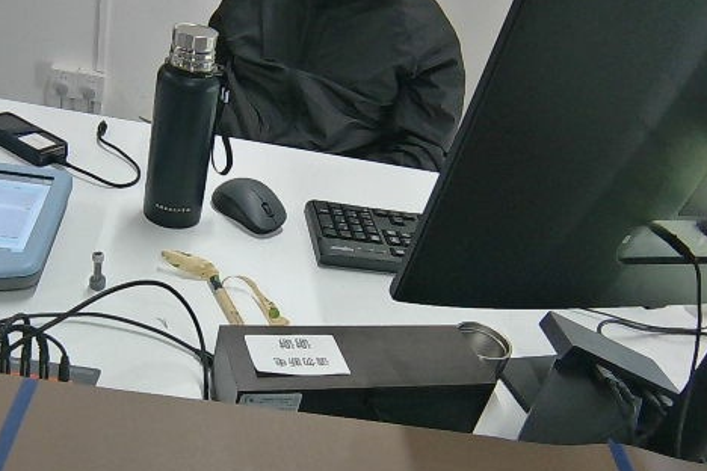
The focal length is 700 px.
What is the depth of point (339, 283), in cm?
79.7
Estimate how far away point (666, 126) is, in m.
0.480
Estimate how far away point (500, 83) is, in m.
0.430
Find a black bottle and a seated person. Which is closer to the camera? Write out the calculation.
Black bottle: at (180, 127), depth ≈ 76.0 cm
Seated person: at (345, 30), depth ≈ 133.3 cm
Compare the depths: 76.0 < 133.3
Closer: black bottle
